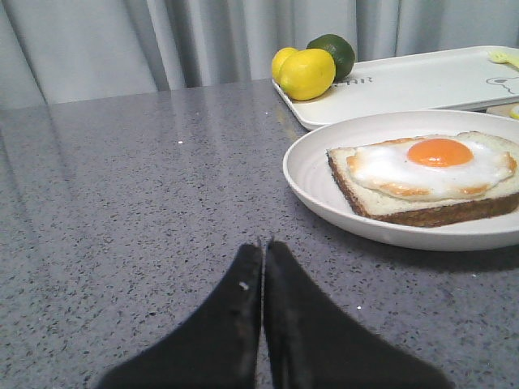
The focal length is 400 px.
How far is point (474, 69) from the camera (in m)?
0.568
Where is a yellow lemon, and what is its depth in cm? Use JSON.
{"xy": [306, 73], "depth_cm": 49.8}
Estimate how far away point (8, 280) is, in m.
0.251
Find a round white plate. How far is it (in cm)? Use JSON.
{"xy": [306, 172], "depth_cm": 31.4}
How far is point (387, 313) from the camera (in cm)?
19.2
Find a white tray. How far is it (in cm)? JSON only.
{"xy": [458, 79], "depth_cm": 53.9}
